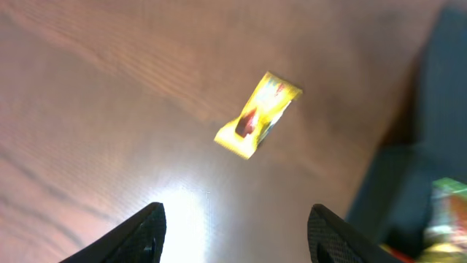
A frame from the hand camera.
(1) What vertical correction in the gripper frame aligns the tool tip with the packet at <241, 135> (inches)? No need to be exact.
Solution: Down by 3 inches.
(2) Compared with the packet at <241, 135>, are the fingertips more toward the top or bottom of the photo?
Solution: Bottom.
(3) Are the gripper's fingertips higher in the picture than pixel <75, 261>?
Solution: Yes.
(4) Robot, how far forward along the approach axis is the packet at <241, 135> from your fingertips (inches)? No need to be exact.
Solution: 8 inches.
